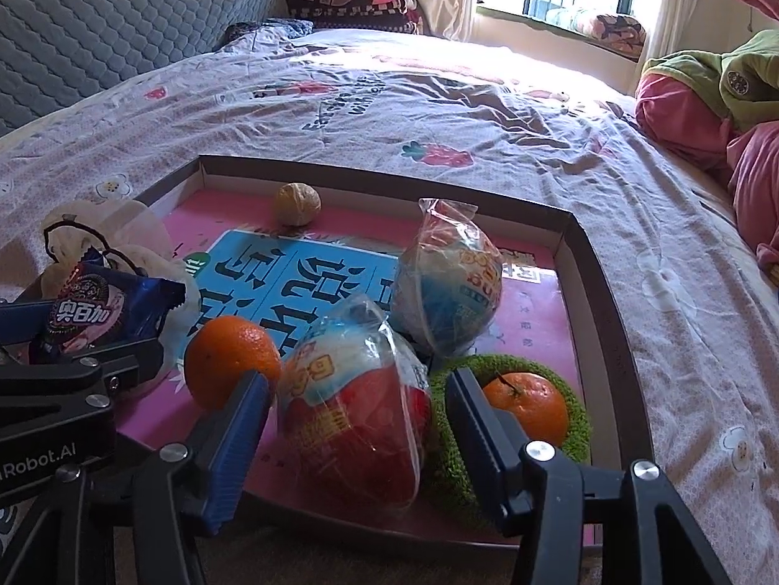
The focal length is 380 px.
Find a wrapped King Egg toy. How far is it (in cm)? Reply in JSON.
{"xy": [358, 403], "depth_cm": 10.0}
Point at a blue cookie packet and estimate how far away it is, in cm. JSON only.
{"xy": [97, 319], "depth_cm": 13.2}
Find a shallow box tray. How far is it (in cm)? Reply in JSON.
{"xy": [588, 284], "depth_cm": 20.0}
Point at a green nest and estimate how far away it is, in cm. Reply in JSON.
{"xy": [576, 436], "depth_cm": 11.9}
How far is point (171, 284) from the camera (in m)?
0.152
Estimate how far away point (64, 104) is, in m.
0.560
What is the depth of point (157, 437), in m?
0.134
